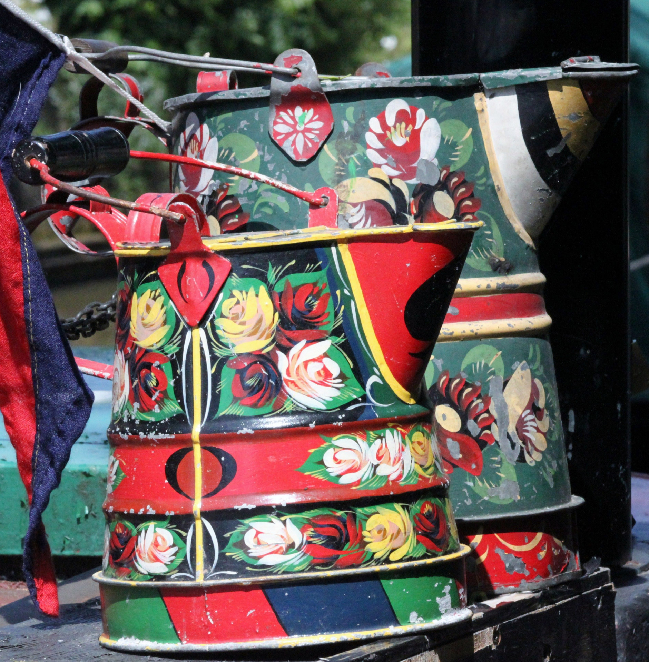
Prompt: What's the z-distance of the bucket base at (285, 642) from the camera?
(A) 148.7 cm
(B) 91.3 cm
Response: (B)

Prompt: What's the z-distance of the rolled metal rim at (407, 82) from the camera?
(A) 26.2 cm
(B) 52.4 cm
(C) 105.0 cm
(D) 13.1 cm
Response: (C)

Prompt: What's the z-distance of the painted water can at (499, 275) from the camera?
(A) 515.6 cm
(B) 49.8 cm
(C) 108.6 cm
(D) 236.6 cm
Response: (C)

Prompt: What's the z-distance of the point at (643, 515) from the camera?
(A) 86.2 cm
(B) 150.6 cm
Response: (B)

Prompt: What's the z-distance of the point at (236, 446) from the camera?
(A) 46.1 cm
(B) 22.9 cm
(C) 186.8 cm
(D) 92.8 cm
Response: (D)

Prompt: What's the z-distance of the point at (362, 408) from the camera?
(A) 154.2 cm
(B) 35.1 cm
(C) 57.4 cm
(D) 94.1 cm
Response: (D)

